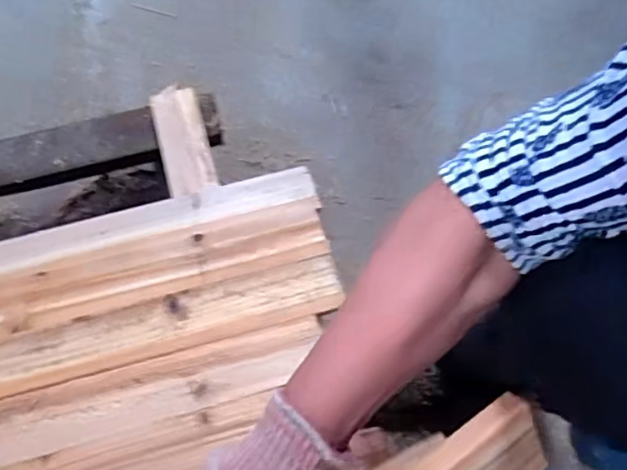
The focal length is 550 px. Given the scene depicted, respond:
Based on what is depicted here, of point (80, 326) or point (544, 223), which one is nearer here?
point (544, 223)

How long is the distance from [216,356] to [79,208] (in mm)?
346

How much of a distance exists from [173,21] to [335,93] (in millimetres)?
290

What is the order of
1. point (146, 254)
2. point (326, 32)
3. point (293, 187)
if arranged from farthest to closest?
point (326, 32) > point (293, 187) > point (146, 254)

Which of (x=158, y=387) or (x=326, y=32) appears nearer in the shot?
(x=158, y=387)

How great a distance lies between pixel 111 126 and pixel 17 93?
0.245 metres

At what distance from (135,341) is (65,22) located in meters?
0.590

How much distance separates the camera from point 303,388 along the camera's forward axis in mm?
343

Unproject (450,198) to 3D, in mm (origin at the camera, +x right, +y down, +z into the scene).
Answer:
(84, -25, 356)

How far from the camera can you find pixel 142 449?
0.463m

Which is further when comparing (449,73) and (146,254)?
(449,73)

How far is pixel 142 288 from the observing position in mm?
507

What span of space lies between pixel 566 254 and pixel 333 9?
656mm

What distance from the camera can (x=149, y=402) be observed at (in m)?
0.476

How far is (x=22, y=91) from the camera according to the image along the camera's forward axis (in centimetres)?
75.4

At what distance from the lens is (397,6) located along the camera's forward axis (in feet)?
2.948

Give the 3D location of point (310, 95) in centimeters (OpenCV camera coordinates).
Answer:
(-0.7, -21.2, 80.8)

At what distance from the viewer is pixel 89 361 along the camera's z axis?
47.9cm

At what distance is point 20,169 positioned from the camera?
59.6 cm

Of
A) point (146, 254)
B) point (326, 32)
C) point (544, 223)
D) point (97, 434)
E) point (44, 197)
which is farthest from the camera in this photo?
point (326, 32)

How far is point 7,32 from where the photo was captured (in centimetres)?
78.1

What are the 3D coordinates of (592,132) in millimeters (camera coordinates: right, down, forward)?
(130, -50, 274)

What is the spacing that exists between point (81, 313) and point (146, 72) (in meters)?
0.444
